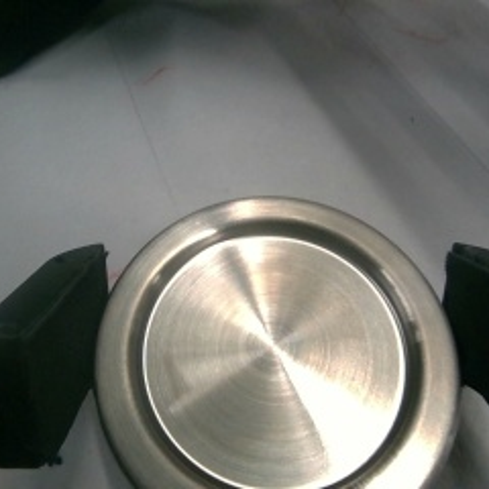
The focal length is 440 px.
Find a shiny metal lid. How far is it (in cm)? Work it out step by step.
Location: (276, 373)
Opposite edges: (98, 342), (451, 342)
Size in pixels = 451 - 98 = 353 px
Physical size: about 6.1 cm
Depth = focal length * physical size / size in pixels = 440 * 6.1 / 353 = 7.6 cm
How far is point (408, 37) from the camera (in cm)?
16.7
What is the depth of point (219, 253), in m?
0.09
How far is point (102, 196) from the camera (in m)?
0.13
